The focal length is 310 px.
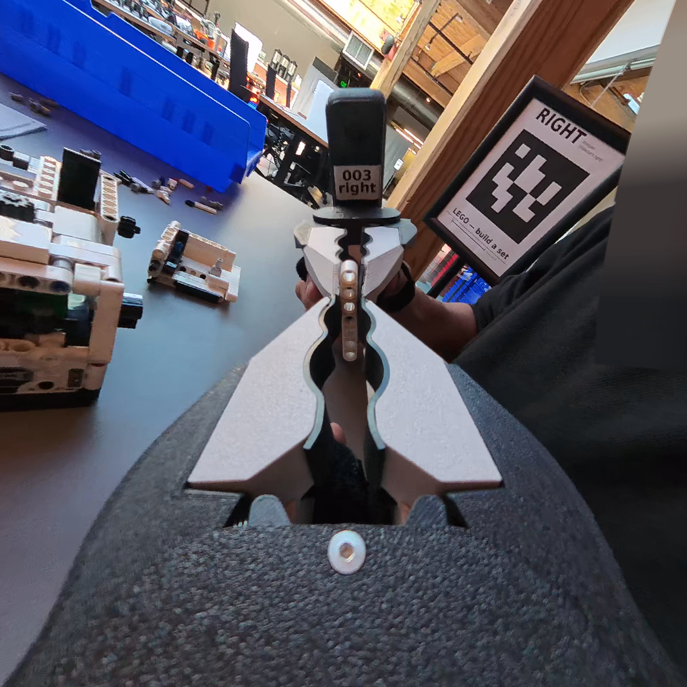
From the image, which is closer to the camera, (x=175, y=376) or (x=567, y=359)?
(x=175, y=376)

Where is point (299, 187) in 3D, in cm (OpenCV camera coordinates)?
(-47.1, -170.1, 333.6)

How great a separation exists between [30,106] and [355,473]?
1.623 ft

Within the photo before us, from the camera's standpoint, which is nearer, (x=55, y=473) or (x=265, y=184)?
(x=55, y=473)

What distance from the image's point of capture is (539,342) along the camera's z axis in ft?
0.922

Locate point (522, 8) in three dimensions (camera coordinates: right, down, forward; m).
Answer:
(0.372, -0.698, 0.618)

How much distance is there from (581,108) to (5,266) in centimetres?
75.6

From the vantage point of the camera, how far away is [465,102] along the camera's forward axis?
685 millimetres

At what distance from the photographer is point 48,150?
29.4 centimetres

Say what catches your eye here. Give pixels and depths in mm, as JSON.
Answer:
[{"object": "small white sub-assembly", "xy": [193, 262], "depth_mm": 276}, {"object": "long blue bin", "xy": [121, 65], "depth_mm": 350}, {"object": "dark table", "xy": [161, 366], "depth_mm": 191}, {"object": "framed marker sign", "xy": [527, 181], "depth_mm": 574}, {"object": "half-built white truck", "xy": [41, 286], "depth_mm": 117}]

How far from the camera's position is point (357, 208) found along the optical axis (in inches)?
10.38

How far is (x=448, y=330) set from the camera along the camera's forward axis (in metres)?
0.384

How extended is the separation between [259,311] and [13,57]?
0.410 meters

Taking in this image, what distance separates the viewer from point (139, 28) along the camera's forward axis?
2.684m

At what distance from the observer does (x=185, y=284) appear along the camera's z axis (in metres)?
0.245

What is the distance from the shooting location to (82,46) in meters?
0.339

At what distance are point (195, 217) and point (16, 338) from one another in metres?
0.269
